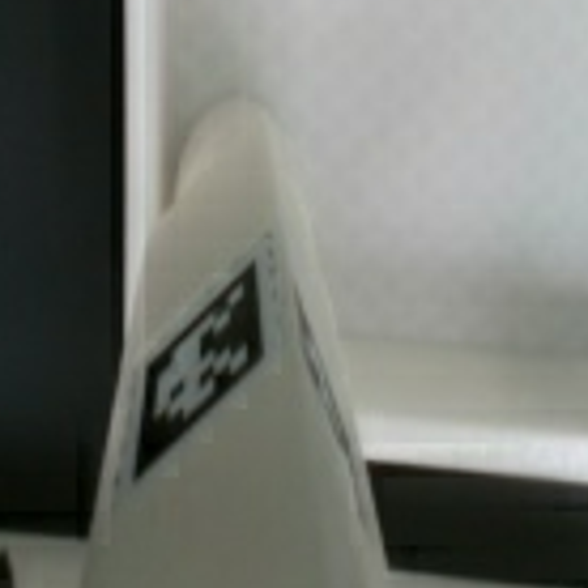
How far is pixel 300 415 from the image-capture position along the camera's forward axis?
8.2cm

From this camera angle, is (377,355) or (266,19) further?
(377,355)

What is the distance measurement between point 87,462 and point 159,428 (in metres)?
0.106

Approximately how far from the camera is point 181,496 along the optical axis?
0.277 feet

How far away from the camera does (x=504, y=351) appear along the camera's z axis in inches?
7.51

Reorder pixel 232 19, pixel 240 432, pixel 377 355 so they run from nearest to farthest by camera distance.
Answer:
pixel 240 432 < pixel 232 19 < pixel 377 355

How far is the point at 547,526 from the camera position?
8.06 inches

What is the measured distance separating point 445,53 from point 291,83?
3.9 centimetres

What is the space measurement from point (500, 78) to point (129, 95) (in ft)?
0.305

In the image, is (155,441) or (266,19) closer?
(155,441)

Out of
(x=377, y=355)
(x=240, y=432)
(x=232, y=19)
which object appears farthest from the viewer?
(x=377, y=355)

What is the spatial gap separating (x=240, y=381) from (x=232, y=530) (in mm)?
18

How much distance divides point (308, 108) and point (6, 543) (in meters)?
0.111

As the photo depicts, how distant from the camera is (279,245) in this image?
0.110 meters

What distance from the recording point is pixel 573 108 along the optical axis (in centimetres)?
17.8

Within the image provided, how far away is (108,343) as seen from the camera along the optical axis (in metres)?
0.185

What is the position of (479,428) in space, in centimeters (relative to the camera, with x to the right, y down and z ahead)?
(5.1, 2.1, 19.0)

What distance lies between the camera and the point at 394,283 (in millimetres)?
183

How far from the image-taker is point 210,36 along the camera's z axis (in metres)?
0.164

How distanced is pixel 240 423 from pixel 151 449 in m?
0.015

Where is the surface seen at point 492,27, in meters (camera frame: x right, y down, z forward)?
(0.049, -0.038, 0.171)

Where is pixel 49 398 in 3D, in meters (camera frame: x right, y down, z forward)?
(-0.069, 0.017, 0.187)

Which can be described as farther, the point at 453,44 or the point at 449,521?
the point at 449,521
